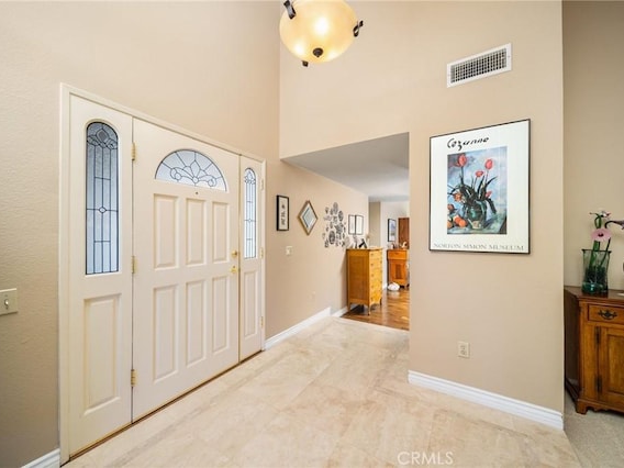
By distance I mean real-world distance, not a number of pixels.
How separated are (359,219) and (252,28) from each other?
11.8 feet

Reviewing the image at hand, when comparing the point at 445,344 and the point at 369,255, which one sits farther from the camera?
the point at 369,255

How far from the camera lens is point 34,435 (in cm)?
130

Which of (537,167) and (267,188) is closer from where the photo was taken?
(537,167)

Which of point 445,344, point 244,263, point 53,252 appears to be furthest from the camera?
point 244,263

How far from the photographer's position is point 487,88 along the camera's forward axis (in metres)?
1.93

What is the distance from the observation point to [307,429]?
5.43 feet

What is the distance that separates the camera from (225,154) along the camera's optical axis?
235cm

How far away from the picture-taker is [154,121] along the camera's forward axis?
5.96 ft

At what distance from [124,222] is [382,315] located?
12.8 feet

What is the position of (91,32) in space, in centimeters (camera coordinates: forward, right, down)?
(152, -134, -122)

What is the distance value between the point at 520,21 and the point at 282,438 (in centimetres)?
324

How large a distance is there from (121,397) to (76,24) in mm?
2288

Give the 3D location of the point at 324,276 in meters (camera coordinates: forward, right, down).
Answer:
(3.97, 0.19, 0.66)

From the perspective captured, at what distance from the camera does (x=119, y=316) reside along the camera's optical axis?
163 centimetres

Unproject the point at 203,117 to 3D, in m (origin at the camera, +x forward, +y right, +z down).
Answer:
(2.18, -0.94, -1.01)

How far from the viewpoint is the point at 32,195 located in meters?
1.30

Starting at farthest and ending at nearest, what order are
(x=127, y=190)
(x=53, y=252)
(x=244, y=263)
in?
1. (x=244, y=263)
2. (x=127, y=190)
3. (x=53, y=252)

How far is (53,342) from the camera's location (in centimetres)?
136

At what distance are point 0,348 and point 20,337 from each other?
72 millimetres

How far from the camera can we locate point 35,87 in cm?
130

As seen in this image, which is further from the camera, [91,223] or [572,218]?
[572,218]

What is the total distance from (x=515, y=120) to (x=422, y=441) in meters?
2.22
